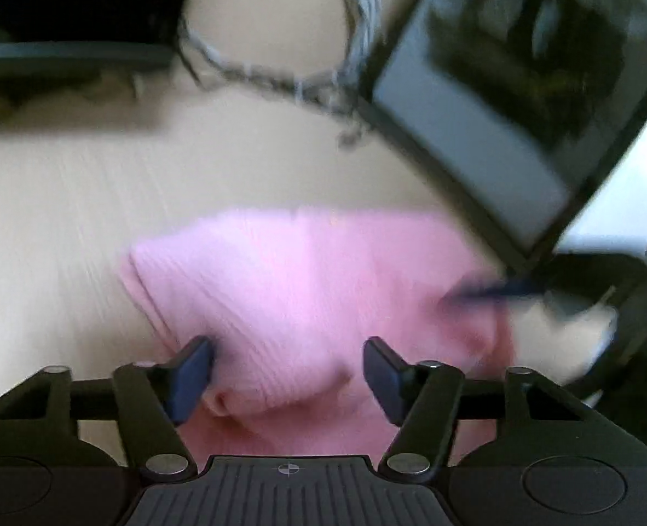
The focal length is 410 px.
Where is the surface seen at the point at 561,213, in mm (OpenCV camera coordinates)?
(251, -49, 376)

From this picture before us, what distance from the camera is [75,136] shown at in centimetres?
32.0

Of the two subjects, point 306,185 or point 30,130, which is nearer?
point 30,130

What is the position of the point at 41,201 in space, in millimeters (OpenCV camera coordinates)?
(-216, -47, 260)

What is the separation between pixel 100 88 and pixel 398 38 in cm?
38.6

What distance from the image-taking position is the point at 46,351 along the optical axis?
0.196 m

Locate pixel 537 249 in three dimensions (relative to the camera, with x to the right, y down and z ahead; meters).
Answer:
(0.234, -0.012, 0.404)

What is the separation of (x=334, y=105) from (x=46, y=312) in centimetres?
49.0

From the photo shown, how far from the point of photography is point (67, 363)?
19.9 cm

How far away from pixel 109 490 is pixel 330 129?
1.773ft

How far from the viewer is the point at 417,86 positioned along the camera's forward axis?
49.2 centimetres

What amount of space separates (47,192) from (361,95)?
0.445 m

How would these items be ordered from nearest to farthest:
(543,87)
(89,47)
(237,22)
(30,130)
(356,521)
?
(356,521), (89,47), (30,130), (543,87), (237,22)

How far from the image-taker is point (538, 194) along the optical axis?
1.292 ft

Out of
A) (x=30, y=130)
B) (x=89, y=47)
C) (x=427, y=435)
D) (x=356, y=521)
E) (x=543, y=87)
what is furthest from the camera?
(x=543, y=87)

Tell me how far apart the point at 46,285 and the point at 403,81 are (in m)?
0.480

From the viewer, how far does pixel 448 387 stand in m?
0.089

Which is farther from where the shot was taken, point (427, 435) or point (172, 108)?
point (172, 108)

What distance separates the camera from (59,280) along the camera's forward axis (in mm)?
229

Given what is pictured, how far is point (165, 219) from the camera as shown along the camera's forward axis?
0.305 meters

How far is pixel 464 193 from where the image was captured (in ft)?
1.537

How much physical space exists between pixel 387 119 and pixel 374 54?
3.98 inches
